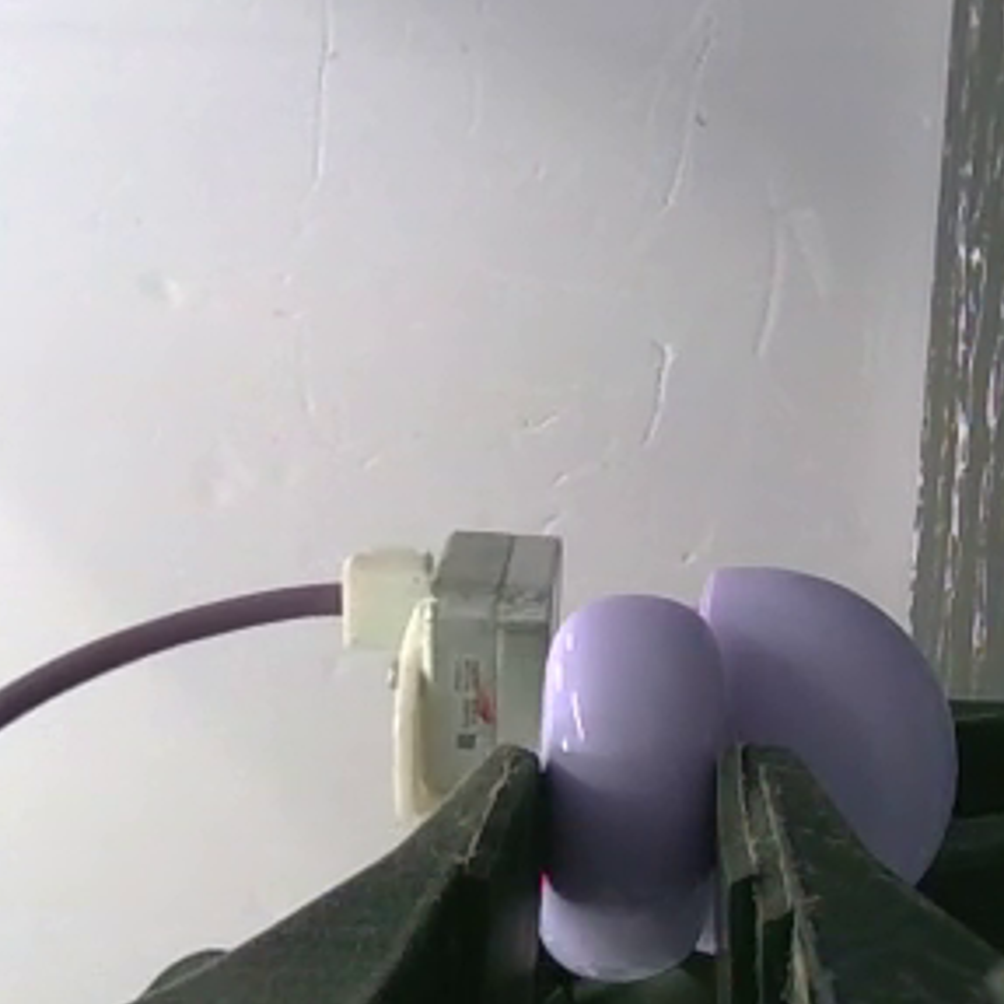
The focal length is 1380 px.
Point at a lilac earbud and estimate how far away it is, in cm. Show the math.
Location: (631, 687)
Edges: (632, 978), (638, 596)
Span in the image = √((638 − 632)² + (978 − 596)²) = 382 px
True span ≈ 4.3 cm
Distance from the camera = focal length × true span / span in the image = 1380 × 4.3 / 382 = 15.5 cm
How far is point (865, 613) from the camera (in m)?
0.167
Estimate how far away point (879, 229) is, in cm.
73.7
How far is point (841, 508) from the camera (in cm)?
78.0
